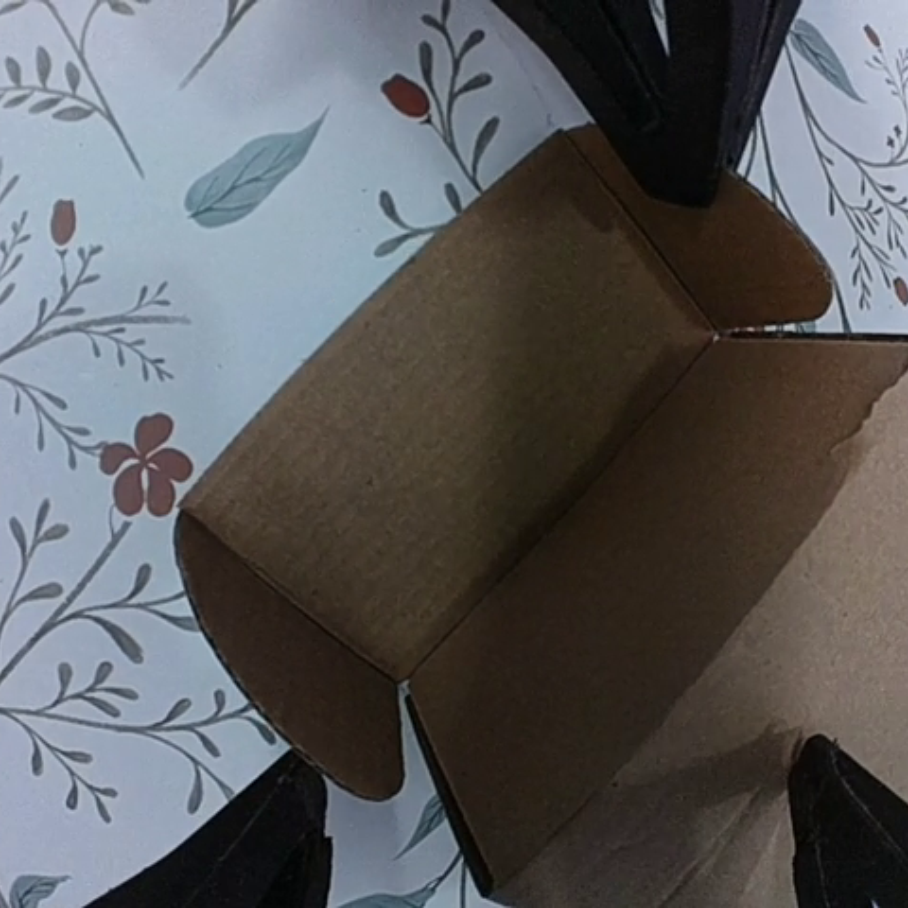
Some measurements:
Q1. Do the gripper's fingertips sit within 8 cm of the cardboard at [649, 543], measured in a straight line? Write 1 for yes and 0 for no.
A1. 1

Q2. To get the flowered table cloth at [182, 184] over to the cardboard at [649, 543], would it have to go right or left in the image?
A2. Right.

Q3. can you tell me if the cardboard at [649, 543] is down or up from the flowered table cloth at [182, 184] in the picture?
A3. Down.

